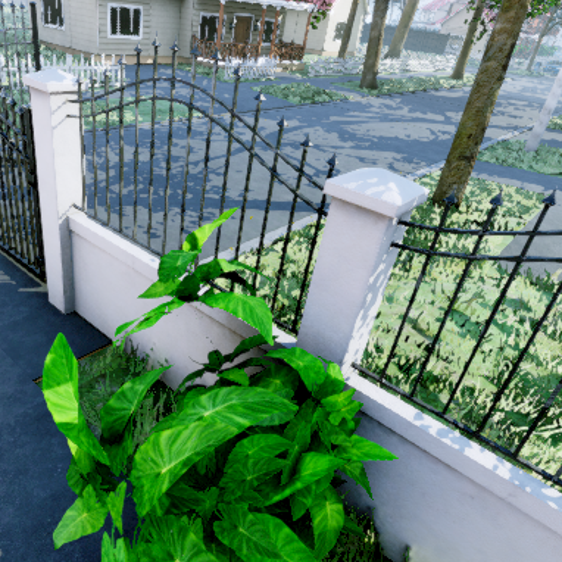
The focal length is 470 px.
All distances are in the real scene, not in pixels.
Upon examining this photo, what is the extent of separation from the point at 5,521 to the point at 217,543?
188cm

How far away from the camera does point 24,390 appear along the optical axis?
4.13 metres

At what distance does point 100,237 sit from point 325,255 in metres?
2.58

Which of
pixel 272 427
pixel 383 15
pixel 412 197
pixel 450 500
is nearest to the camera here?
pixel 412 197

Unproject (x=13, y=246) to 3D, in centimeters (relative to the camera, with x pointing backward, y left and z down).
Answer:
(-631, 387, -50)

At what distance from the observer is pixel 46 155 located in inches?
172

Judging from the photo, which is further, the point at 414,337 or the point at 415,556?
the point at 414,337

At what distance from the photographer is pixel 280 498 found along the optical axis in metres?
2.50

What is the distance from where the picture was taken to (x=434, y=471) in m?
3.11

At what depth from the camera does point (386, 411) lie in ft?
10.3

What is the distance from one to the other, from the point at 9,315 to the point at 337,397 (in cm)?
408

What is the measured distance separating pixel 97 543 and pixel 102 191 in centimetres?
679

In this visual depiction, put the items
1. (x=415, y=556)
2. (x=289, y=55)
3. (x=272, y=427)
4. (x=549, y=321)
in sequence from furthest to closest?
(x=289, y=55) → (x=549, y=321) → (x=415, y=556) → (x=272, y=427)

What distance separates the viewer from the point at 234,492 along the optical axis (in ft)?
7.48

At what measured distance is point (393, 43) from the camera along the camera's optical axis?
45204mm

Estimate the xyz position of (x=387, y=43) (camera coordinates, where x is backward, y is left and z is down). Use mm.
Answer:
(-66360, -13741, -31987)

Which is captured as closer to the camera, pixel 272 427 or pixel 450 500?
pixel 272 427

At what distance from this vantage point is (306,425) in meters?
2.69

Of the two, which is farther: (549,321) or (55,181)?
(549,321)

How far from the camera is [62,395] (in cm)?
182

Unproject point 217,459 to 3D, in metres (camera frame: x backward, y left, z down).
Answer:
(-2.45, 0.35, 0.94)

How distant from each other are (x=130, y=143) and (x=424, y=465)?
10.7 meters

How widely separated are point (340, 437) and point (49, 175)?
3704 mm
